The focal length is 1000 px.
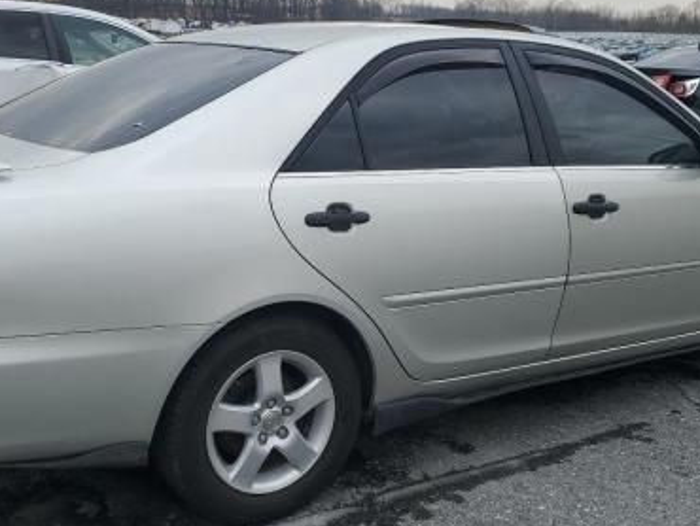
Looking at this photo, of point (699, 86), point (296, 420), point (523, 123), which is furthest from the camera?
point (699, 86)

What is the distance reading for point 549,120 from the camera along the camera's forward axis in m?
3.87

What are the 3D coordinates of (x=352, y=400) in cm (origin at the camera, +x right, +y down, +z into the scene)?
(1, 46, 331)

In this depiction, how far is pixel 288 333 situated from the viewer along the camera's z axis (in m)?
3.08

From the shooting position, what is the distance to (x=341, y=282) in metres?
3.15

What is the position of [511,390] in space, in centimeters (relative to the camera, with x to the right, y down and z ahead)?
(63, 50, 388)

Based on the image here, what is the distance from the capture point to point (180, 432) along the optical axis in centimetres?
295

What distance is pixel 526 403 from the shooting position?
172 inches

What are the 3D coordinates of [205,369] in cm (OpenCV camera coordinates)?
(-43, 32, 294)

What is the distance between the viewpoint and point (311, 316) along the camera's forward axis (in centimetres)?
317

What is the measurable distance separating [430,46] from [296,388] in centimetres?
135

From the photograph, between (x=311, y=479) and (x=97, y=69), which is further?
(x=97, y=69)

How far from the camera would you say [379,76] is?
3.45 meters

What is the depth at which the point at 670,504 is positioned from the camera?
3.50 meters

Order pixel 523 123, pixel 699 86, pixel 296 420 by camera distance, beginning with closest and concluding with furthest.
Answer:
pixel 296 420 → pixel 523 123 → pixel 699 86

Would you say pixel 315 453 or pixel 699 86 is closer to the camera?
pixel 315 453

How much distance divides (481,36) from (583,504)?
1766mm

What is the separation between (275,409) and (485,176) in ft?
3.75

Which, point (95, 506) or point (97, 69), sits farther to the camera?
point (97, 69)

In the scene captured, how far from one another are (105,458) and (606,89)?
251 cm

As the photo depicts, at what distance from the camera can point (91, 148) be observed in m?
3.05

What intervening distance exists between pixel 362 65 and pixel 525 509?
1.62 m

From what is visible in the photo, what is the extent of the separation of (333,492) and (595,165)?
5.36ft
